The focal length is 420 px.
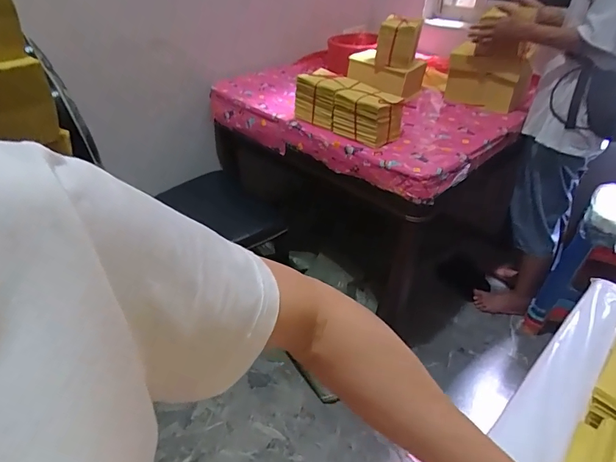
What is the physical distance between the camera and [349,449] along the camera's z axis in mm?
1348

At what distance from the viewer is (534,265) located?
5.394 ft

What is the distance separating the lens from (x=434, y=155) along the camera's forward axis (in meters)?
1.201

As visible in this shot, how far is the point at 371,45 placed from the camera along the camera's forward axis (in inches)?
67.81

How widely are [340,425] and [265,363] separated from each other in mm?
346

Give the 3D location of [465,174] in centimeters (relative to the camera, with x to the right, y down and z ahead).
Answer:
(45.5, -16.3, 122.0)

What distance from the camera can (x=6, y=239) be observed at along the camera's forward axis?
0.146 metres

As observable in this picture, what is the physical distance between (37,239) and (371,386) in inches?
9.79

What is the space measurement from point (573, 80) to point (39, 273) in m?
1.452

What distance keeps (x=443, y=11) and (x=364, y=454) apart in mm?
1870

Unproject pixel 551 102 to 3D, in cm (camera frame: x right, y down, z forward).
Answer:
(76.0, -40.2, 131.8)

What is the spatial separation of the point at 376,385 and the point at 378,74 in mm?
1437

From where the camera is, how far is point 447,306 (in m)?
2.143

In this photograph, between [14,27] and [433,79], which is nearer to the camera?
[14,27]

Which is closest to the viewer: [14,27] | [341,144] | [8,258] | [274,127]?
[8,258]

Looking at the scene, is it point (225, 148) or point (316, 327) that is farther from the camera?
point (225, 148)

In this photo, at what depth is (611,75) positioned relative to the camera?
1143 mm

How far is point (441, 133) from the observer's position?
52.33 inches

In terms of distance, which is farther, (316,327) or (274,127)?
(274,127)

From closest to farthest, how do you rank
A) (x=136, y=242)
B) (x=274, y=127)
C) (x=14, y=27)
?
(x=136, y=242)
(x=14, y=27)
(x=274, y=127)

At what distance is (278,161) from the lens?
153.7 centimetres

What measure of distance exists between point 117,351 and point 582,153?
1.469m

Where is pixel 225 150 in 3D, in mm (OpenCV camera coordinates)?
(-358, -352, 1843)
